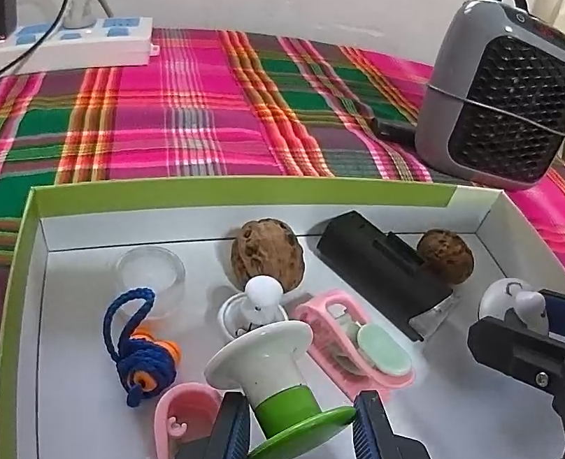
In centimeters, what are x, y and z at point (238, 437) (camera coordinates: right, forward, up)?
(-1.1, 9.4, -4.9)

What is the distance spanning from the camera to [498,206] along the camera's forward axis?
22.9cm

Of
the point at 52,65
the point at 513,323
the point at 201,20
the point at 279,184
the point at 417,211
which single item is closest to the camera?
the point at 513,323

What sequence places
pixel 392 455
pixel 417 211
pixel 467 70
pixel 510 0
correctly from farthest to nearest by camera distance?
pixel 510 0, pixel 467 70, pixel 417 211, pixel 392 455

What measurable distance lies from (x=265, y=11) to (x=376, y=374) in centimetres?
49.7

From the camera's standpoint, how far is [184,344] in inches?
5.96

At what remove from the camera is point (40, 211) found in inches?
6.09

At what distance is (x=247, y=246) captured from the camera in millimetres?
165

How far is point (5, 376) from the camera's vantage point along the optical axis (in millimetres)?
96

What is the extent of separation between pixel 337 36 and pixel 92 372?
537 mm

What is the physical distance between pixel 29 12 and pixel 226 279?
1.542ft

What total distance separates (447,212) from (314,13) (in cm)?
40.6

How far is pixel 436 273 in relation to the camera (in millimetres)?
195

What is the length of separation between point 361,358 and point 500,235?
139 mm

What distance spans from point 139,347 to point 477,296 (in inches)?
6.51

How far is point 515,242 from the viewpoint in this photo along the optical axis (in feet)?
0.714

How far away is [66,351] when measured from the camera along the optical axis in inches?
5.42

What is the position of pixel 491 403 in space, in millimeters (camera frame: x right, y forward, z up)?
(90, 158, -72)

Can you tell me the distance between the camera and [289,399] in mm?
106

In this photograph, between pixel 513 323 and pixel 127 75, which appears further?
pixel 127 75

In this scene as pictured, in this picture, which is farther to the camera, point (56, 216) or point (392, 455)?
point (56, 216)

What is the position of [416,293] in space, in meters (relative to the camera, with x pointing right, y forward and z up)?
(0.055, 0.168, -0.025)

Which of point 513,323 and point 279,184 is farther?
point 279,184
